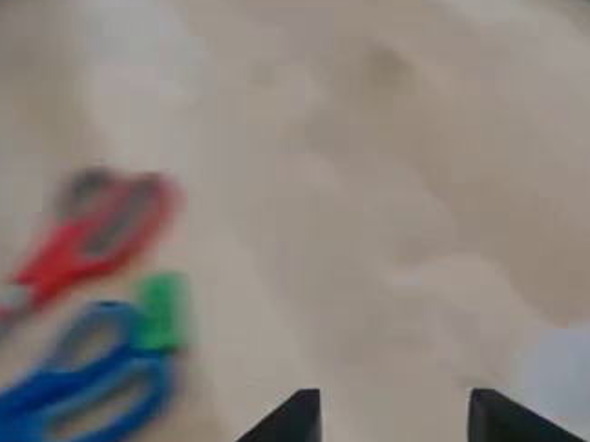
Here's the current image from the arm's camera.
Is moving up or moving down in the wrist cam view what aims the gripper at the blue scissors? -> down
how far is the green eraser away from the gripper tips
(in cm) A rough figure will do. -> 21
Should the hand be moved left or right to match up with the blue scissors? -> left
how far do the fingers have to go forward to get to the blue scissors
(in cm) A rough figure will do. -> 14
